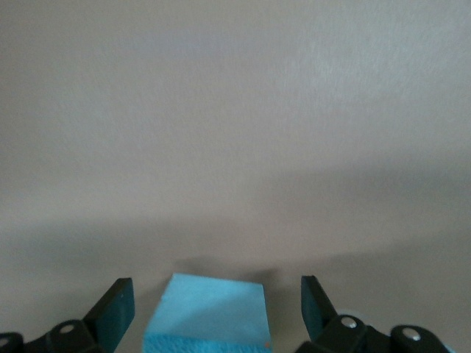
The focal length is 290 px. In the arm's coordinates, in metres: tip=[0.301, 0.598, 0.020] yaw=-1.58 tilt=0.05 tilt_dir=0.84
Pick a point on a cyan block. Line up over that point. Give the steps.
Cyan block: pixel (204, 314)
Where the gripper would land: (221, 265)
Error right in the picture ≈ -0.006 m
Error up in the picture ≈ -0.013 m
Picture right, in the arm's axes = (cos(yaw), sin(yaw)) = (cos(-1.58), sin(-1.58)) = (-0.009, -1.000)
Picture up, in the arm's axes = (-sin(yaw), cos(yaw)) = (1.000, -0.009)
Move = error right × picture right + error up × picture up = -0.006 × (-0.009, -1.000) + (-0.013) × (1.000, -0.009) = (-0.013, 0.006) m
New position = tip + move = (0.301, 0.598) + (-0.013, 0.006) = (0.288, 0.604) m
Distance to move = √((-0.013)² + 0.006²) = 0.014 m
Lined up already (within 0.02 m)? 0.014 < 0.02, so yes
